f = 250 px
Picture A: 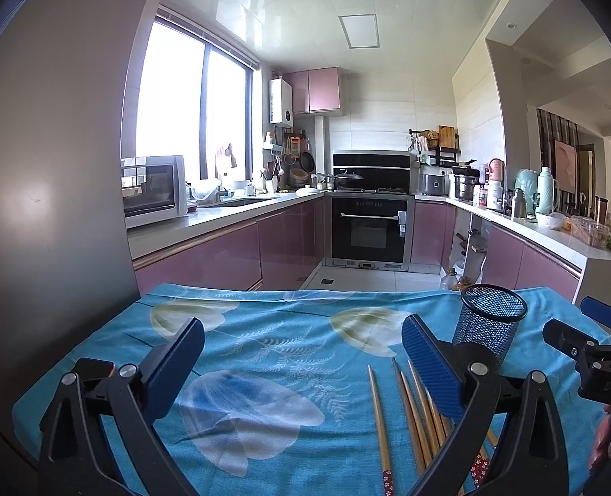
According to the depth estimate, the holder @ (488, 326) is 0.19 m from the camera.
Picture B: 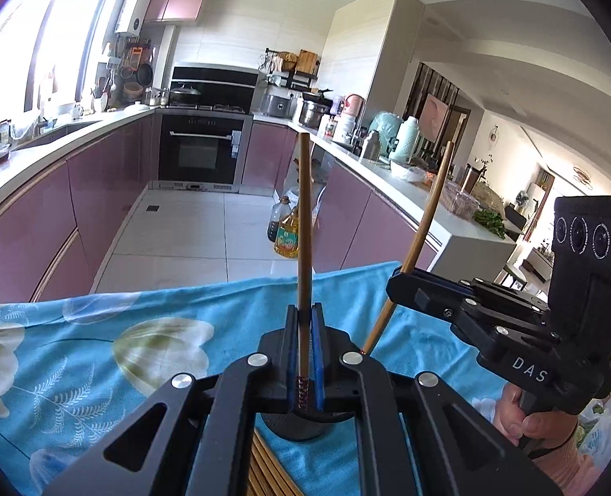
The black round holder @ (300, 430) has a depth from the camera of 0.20 m.
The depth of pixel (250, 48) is 1.89 m.
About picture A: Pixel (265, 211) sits 1.27 m from the camera.
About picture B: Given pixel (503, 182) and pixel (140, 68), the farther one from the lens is pixel (503, 182).
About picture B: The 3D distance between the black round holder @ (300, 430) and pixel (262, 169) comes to 2.30 m.
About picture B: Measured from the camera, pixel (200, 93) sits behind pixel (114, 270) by 0.78 m.
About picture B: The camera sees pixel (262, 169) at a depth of 2.26 m.
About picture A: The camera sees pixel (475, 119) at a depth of 1.69 m.
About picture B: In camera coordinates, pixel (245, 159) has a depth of 2.14 m.
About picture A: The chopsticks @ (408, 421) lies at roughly 0.18 m from the camera.
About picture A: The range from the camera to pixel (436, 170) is 2.45 m.
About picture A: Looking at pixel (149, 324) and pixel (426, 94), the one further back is pixel (426, 94).
